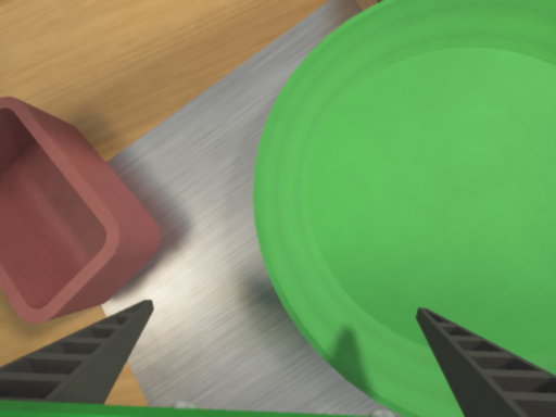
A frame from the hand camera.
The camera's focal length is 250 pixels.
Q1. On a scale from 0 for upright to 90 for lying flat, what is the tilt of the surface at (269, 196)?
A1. 57°

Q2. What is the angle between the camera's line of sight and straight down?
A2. 11°

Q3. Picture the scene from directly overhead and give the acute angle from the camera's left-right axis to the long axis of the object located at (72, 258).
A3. 46°

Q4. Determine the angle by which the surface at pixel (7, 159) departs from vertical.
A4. 0°

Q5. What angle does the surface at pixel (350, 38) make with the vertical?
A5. 56°

